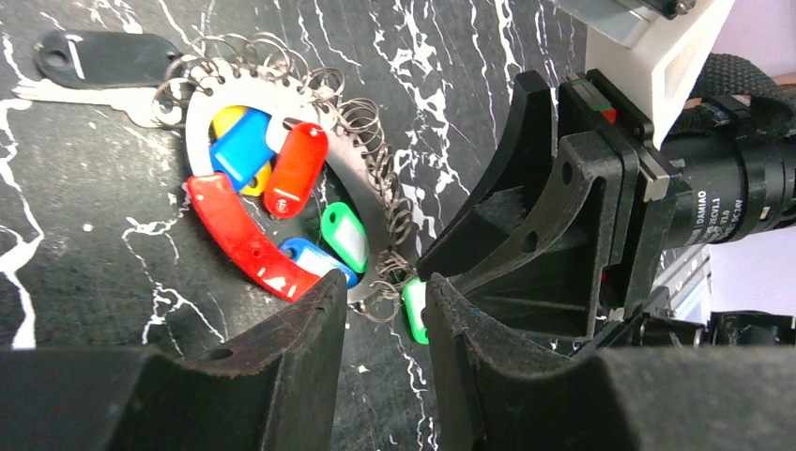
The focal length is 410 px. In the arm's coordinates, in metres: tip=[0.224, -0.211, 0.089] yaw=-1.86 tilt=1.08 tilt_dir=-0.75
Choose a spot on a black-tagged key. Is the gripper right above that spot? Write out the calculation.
Black-tagged key: pixel (89, 60)
Where the gripper would land: (302, 269)
Gap right in the picture ≈ -0.087 m
Gap up in the picture ≈ 0.082 m
Picture right, in the arm's axes = (cos(yaw), sin(yaw)) = (cos(-1.86), sin(-1.86)) = (-0.285, -0.958)
Picture up, in the arm's axes = (-sin(yaw), cos(yaw)) = (0.958, -0.285)
Move = gap right · picture right + gap up · picture up = -0.087 · (-0.285, -0.958) + 0.082 · (0.958, -0.285) = (0.103, 0.060) m
Goal = tip + move = (0.224, -0.211) + (0.103, 0.060) = (0.327, -0.151) m
Distance to move = √(0.103² + 0.060²) = 0.119 m
Lined up (within 0.02 m)? 0.119 ≥ 0.02, so no
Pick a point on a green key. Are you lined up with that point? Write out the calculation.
Green key: pixel (341, 225)
Where the gripper would land: (302, 269)
Gap right in the picture ≈ 0.022 m
Gap up in the picture ≈ 0.022 m
Picture right, in the arm's axes = (cos(yaw), sin(yaw)) = (cos(-1.86), sin(-1.86)) = (-0.285, -0.958)
Picture up, in the arm's axes = (-sin(yaw), cos(yaw)) = (0.958, -0.285)
Move = gap right · picture right + gap up · picture up = 0.022 · (-0.285, -0.958) + 0.022 · (0.958, -0.285) = (0.015, -0.027) m
Goal = tip + move = (0.224, -0.211) + (0.015, -0.027) = (0.239, -0.238) m
Distance to move = √(0.015² + (-0.027)²) = 0.031 m
Lined up (within 0.02 m)? 0.031 ≥ 0.02, so no
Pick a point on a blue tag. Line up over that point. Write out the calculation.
Blue tag: pixel (241, 154)
Where the gripper would land: (302, 269)
Gap right in the picture ≈ -0.031 m
Gap up in the picture ≈ 0.051 m
Picture right, in the arm's axes = (cos(yaw), sin(yaw)) = (cos(-1.86), sin(-1.86)) = (-0.285, -0.958)
Picture up, in the arm's axes = (-sin(yaw), cos(yaw)) = (0.958, -0.285)
Move = gap right · picture right + gap up · picture up = -0.031 · (-0.285, -0.958) + 0.051 · (0.958, -0.285) = (0.058, 0.015) m
Goal = tip + move = (0.224, -0.211) + (0.058, 0.015) = (0.282, -0.196) m
Distance to move = √(0.058² + 0.015²) = 0.060 m
Lined up already (within 0.02 m)? 0.060 ≥ 0.02, so no
